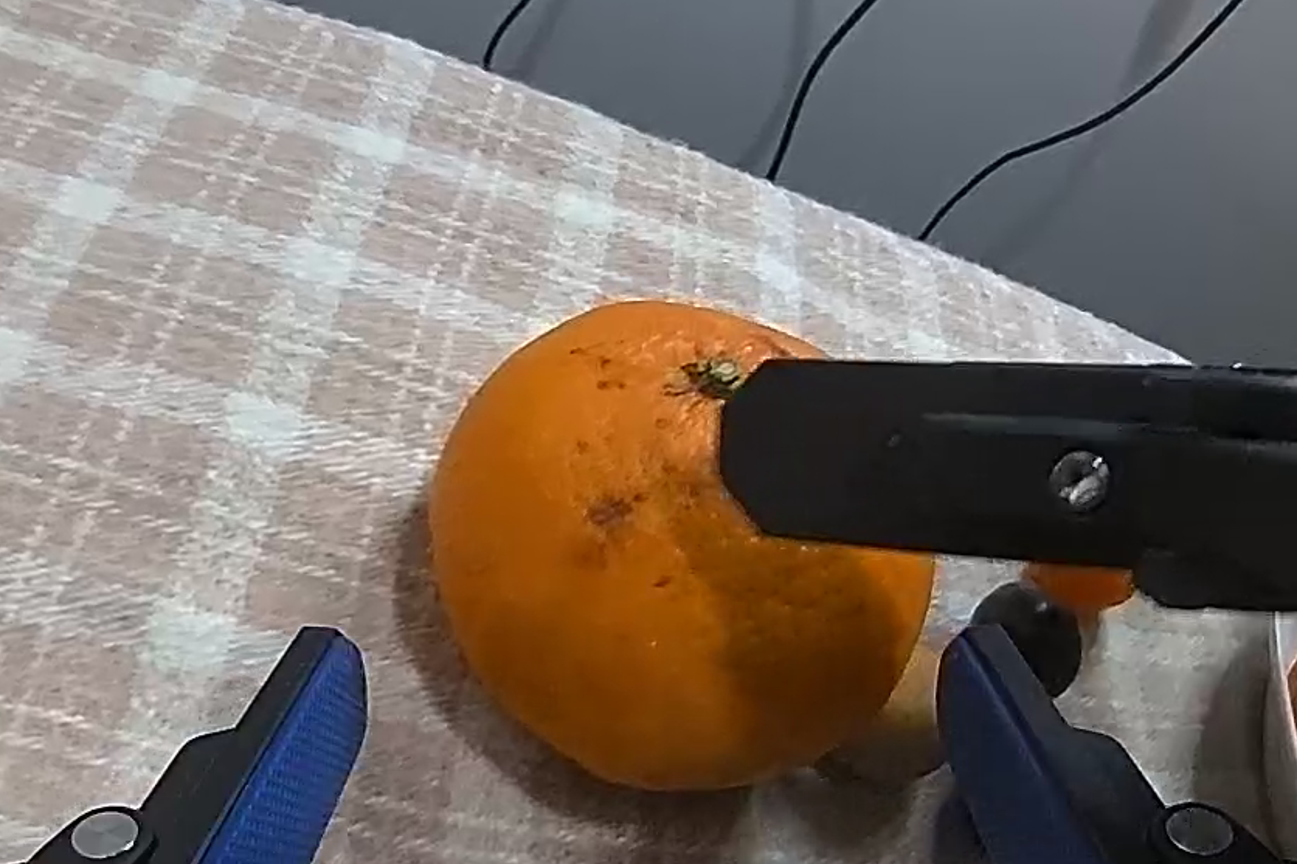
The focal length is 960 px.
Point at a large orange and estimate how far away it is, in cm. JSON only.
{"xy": [657, 585], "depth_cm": 10.8}
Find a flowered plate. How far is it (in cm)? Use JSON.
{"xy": [1293, 756], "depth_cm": 16.7}
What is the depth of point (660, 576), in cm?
10.8
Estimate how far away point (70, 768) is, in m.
0.102
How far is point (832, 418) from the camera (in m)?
0.093
